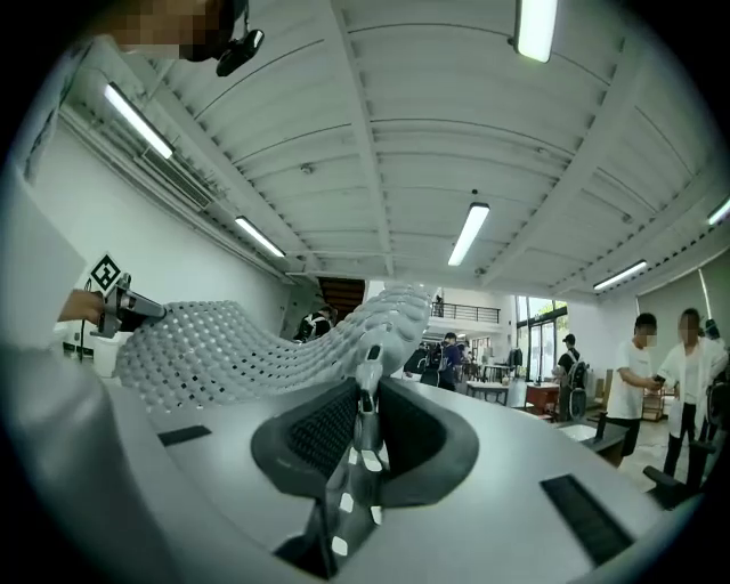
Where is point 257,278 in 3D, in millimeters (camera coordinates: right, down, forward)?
(-2736, -323, 3786)

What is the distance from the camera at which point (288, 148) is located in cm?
135.1

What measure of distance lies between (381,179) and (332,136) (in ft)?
2.15

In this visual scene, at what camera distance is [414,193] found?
1712 millimetres

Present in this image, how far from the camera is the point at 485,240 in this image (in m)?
2.12

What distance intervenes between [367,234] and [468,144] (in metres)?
1.79

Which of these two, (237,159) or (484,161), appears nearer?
(484,161)

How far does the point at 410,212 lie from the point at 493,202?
988mm

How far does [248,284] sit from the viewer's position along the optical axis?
3543 mm

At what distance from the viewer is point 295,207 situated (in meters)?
2.21

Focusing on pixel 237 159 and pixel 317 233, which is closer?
pixel 237 159

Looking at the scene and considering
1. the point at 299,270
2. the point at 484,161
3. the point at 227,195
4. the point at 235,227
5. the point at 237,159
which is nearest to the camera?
the point at 484,161

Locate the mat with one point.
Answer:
(229,341)

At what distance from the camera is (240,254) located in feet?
10.19

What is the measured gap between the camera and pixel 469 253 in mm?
2504

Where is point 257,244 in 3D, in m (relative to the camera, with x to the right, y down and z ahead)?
(-2.385, -1.018, 3.237)

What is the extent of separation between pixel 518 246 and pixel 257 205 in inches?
140.29

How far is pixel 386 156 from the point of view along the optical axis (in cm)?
136.7
